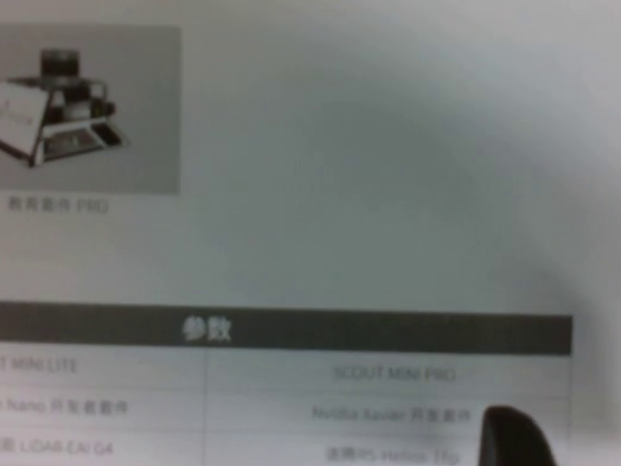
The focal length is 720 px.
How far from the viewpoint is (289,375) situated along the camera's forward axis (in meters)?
0.138

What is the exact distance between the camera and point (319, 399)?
13.7cm

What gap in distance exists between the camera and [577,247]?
13.4 cm

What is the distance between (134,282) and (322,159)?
0.044 m

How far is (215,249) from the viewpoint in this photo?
0.140 metres

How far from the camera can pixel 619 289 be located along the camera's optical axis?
133mm

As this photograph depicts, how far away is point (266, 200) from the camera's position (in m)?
0.139

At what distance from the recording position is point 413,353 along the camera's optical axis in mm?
135

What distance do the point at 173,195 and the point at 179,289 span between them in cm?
1.9

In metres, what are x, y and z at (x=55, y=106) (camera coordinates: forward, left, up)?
(0.144, 0.050, 0.025)

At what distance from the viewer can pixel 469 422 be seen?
0.434 feet

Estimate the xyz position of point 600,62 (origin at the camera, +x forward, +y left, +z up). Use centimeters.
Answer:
(13.3, -5.3, 3.1)

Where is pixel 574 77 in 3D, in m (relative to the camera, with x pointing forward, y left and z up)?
(0.132, -0.048, 0.028)

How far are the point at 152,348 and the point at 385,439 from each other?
1.91 inches

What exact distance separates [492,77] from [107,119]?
0.242 ft

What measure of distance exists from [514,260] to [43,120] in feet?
0.312

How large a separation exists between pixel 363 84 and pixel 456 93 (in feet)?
0.057

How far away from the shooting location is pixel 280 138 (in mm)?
139
